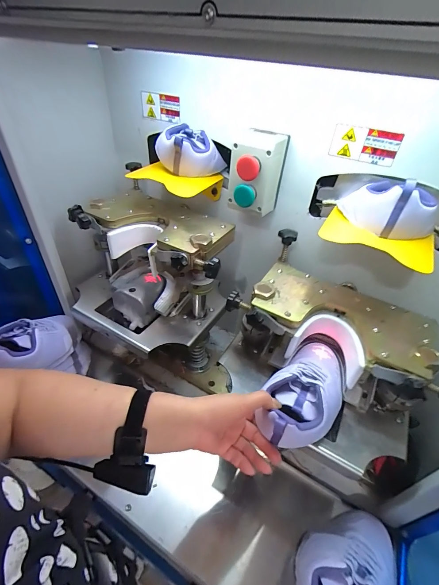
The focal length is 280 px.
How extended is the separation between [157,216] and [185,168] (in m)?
0.110

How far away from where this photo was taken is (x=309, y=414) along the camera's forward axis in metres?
0.383

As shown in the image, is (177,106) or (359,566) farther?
(177,106)

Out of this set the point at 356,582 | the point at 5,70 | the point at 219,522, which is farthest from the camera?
the point at 219,522

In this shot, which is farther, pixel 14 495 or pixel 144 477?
pixel 144 477

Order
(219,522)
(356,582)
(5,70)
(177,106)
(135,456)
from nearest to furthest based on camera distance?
1. (135,456)
2. (356,582)
3. (5,70)
4. (177,106)
5. (219,522)

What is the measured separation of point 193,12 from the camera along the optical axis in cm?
22.8

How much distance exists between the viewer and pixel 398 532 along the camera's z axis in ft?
1.557

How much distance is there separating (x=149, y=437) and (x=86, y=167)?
56.0 cm

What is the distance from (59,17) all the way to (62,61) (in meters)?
0.068

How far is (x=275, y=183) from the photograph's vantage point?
48.8 cm

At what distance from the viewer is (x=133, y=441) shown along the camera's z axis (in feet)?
1.080

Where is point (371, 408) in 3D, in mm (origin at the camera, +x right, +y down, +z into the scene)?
(250, 190, 463)

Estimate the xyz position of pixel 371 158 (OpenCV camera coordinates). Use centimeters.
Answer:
(23.0, -20.2, 42.7)

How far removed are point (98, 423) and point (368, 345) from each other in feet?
1.249

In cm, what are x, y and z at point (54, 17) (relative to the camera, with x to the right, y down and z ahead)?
(-18.1, -30.1, 30.9)

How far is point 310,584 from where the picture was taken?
1.190ft

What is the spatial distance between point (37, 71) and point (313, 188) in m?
0.455

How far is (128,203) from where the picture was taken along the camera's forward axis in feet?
1.936

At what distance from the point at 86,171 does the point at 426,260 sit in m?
0.660

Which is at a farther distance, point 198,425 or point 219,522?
point 219,522

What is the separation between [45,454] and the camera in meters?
0.327

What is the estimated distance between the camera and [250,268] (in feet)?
2.226
